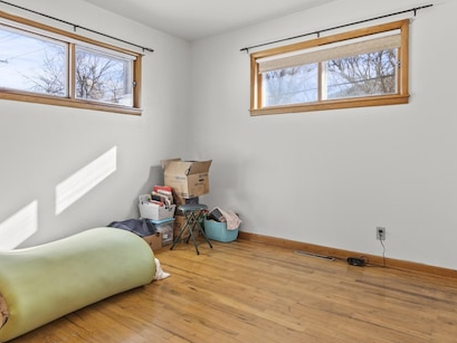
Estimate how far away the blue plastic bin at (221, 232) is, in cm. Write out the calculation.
Endpoints: (204, 228), (238, 235)
Physical span ≈ 39.5 cm
Span in the image = √((238 - 204)² + (235 - 228)²) = 35 px
Focal length ≈ 380 px
Depth = focal length × physical span / span in the image = 380 × 39.5 / 35 = 428.9 cm
